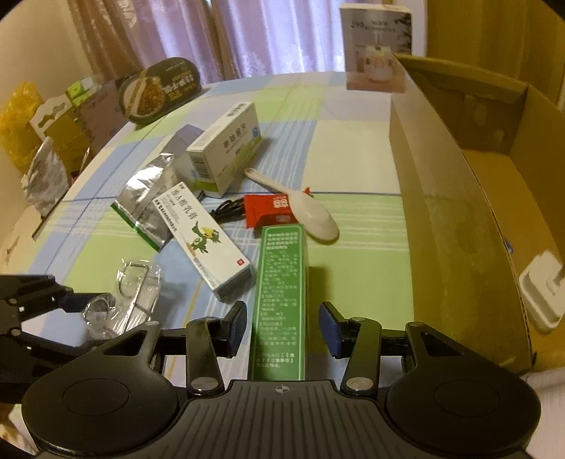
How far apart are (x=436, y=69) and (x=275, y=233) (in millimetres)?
290

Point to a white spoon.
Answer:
[310, 212]

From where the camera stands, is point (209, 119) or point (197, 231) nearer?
point (197, 231)

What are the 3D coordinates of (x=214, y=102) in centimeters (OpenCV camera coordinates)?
(-14.4, -31.1, 51.2)

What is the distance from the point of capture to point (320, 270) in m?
0.23

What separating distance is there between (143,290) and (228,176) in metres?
0.17

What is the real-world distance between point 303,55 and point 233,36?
38.7cm

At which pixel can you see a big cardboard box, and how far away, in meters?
(459, 212), 0.107 meters

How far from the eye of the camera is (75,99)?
3.002ft

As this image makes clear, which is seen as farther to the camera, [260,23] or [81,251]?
[260,23]

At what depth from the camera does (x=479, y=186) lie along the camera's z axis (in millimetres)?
85

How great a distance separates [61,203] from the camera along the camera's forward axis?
15.71 inches

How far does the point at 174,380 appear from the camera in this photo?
184 mm

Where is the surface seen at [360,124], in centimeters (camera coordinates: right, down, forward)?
(12.7, -18.5, 36.9)

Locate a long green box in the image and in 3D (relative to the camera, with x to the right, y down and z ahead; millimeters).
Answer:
[280, 299], at (1, 28, 128)

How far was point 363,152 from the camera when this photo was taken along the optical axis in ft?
1.06

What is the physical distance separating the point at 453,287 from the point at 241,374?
158mm

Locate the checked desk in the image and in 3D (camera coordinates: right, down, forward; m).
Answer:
(360, 156), at (0.106, -0.113, 0.320)

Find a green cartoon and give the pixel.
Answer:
[208,240]

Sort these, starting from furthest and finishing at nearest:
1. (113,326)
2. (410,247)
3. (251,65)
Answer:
(251,65), (410,247), (113,326)

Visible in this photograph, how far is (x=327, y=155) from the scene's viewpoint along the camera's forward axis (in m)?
0.33

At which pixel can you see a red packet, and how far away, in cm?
[268,210], 25.7 cm

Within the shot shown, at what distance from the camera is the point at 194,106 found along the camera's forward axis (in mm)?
523
